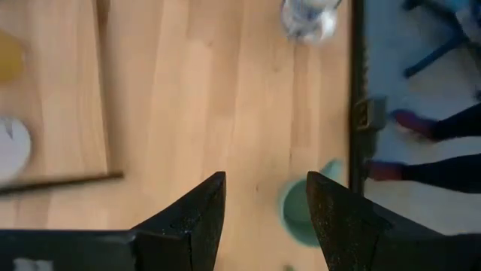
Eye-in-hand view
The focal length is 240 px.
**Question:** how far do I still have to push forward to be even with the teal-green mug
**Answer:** Approx. 22.7 cm.

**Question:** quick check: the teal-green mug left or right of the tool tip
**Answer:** Right, judging by the image.

